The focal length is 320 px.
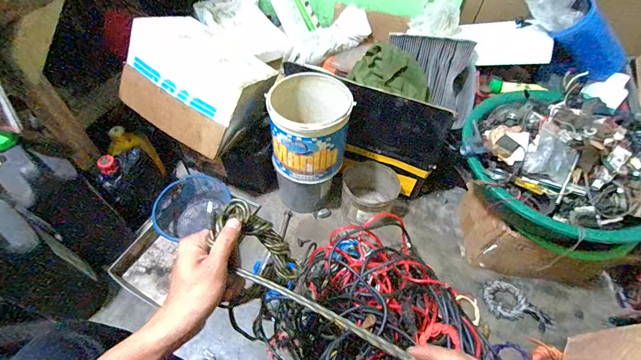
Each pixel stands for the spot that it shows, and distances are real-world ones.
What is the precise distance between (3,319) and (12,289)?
0.186 feet

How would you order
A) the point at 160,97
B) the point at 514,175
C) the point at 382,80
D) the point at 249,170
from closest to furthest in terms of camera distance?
the point at 514,175 < the point at 160,97 < the point at 382,80 < the point at 249,170

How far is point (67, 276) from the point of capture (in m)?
0.664

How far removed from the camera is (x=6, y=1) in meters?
0.475

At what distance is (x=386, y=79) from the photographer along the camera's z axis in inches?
31.10

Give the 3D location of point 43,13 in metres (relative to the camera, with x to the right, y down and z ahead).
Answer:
(-0.496, -0.297, 0.533)

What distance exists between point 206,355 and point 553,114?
2.781ft

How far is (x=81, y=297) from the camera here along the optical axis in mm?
702

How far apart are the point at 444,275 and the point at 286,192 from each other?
0.459 meters

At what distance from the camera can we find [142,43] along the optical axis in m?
0.641

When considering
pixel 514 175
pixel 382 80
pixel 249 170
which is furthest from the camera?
pixel 249 170

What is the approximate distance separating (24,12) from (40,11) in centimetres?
2.5

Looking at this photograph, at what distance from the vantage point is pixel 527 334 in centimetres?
75.8

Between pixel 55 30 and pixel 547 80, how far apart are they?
1059mm

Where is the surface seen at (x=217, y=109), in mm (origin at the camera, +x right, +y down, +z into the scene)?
(-219, -151, 659)

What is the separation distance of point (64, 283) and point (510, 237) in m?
0.953

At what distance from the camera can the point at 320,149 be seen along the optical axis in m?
0.679

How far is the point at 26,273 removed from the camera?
0.596m

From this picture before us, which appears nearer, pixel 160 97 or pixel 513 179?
pixel 513 179

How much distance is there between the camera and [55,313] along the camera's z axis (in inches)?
25.91

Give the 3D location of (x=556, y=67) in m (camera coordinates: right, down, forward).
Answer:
(0.544, -0.262, 0.754)

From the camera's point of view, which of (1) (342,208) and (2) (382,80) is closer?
(2) (382,80)

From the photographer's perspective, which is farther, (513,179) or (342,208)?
(342,208)
